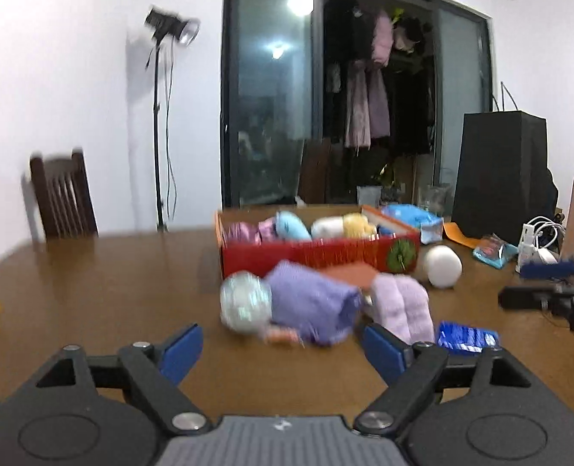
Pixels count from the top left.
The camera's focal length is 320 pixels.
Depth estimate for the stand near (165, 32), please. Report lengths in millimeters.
1425 millimeters
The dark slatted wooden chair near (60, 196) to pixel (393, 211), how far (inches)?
37.9 inches
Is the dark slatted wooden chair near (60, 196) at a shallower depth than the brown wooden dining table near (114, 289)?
Nope
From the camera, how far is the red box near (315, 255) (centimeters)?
46.2 centimeters
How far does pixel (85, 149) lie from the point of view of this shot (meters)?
1.125 meters
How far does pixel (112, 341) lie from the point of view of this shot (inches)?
12.4 inches
